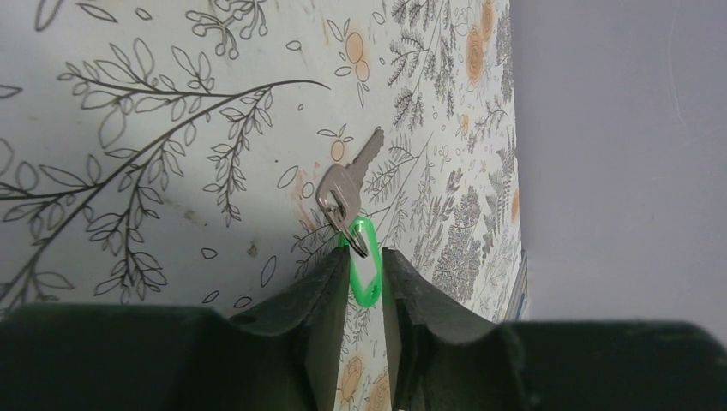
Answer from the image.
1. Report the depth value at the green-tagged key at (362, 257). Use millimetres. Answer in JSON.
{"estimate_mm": 166}
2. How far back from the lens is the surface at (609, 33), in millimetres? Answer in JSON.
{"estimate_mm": 333}
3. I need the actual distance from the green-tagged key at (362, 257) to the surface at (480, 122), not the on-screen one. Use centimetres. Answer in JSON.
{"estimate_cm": 18.9}
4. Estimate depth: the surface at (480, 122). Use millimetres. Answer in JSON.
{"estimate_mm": 300}
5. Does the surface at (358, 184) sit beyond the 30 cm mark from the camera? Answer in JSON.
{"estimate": false}
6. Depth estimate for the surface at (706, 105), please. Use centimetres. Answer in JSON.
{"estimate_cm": 33.7}
